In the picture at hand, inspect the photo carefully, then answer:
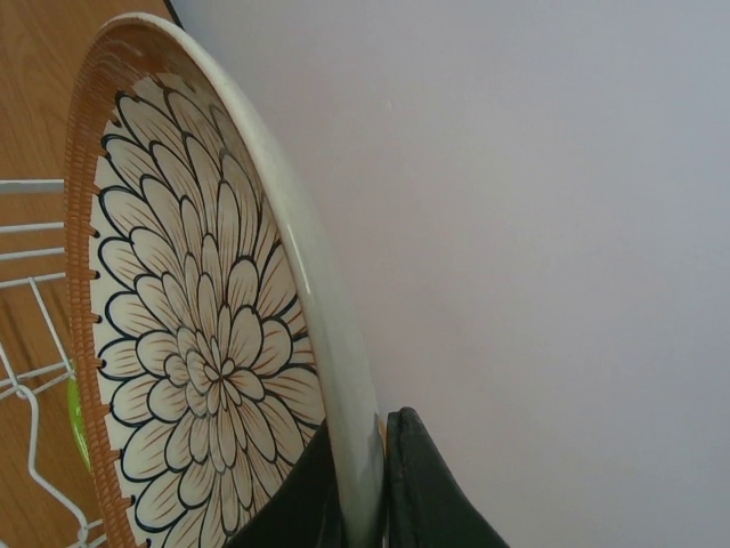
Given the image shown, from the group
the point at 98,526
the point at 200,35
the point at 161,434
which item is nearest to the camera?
the point at 161,434

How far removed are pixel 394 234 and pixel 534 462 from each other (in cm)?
27.1

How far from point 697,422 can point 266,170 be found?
43.2 centimetres

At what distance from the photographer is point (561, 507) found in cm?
43.2

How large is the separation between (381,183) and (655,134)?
250 millimetres

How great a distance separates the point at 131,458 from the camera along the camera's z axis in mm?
188

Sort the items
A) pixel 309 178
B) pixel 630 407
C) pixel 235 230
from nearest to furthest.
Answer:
pixel 235 230 < pixel 630 407 < pixel 309 178

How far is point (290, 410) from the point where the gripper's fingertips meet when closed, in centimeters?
5.0

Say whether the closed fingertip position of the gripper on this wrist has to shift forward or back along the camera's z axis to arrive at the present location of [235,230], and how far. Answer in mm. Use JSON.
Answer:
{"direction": "forward", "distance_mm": 47}

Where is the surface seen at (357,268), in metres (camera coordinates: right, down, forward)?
(-0.008, -0.003, 0.517)

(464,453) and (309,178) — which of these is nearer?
(464,453)

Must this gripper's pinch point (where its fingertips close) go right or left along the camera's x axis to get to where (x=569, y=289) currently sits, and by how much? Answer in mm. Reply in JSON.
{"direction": "right", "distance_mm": 182}

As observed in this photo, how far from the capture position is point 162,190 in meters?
0.165

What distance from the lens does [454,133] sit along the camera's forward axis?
1.412 feet

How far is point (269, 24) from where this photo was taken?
53.0 centimetres

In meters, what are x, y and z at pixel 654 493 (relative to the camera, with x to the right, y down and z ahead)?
(0.254, 0.194, 0.386)

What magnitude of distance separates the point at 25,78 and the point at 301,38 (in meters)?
0.274

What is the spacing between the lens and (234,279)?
0.486 feet

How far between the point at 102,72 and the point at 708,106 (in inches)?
15.31

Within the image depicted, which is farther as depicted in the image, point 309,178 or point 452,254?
point 309,178

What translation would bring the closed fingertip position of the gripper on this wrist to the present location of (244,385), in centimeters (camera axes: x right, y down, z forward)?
(-4.3, 0.7, 5.8)

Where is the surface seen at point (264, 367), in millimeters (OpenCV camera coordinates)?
(-33, 31, 145)

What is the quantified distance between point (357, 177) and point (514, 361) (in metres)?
0.254

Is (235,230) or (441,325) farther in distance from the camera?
(441,325)

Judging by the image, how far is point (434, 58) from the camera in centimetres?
43.0

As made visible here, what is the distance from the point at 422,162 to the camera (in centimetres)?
45.4

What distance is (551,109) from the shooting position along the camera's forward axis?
0.382m
